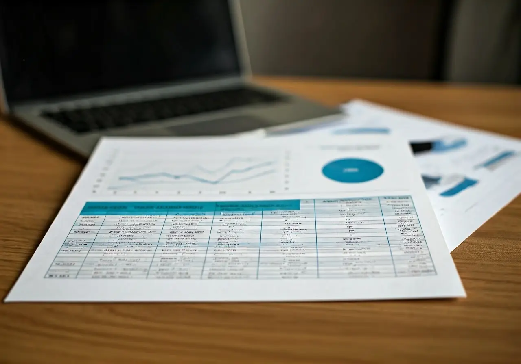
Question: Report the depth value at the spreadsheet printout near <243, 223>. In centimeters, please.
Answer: roughly 62.6 centimetres

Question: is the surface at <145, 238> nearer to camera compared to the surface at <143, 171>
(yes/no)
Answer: yes

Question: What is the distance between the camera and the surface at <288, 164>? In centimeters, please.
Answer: roughly 71.5 centimetres

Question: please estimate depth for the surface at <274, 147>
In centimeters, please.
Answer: roughly 75.2 centimetres

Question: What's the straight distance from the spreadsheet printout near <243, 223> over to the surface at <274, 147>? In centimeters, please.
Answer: roughly 14.2 centimetres

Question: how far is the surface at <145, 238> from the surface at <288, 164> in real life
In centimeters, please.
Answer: roughly 16.3 centimetres

